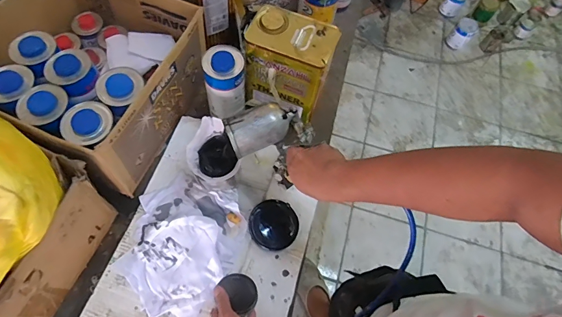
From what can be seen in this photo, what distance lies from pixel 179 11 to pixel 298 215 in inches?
19.72

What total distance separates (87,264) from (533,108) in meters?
2.031

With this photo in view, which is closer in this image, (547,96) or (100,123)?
(100,123)

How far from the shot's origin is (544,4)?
2.082m

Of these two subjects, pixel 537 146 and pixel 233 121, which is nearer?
pixel 233 121

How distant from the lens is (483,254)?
149.0 centimetres

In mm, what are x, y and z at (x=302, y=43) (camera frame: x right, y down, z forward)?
(40, -216, 673)

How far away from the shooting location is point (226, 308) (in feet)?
1.934

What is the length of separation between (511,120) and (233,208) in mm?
1591

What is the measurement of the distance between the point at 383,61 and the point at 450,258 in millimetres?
956

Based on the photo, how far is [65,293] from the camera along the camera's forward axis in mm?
673

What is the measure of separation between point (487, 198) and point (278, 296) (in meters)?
0.444

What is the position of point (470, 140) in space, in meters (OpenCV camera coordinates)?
(0.869, -0.087, 1.734)

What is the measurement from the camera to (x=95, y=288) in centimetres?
68.0

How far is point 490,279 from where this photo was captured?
4.839 ft

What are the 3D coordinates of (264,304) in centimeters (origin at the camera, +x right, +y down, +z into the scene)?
(-3.2, 26.8, 70.4)

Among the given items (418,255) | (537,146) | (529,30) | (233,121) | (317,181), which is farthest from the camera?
(529,30)

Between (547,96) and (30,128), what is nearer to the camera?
(30,128)

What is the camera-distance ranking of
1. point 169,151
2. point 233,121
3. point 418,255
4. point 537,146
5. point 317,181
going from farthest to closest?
point 537,146, point 418,255, point 169,151, point 233,121, point 317,181

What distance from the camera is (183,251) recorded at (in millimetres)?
705

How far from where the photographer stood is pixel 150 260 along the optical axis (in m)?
0.701

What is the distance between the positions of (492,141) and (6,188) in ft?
6.069

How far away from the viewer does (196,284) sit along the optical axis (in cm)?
69.1
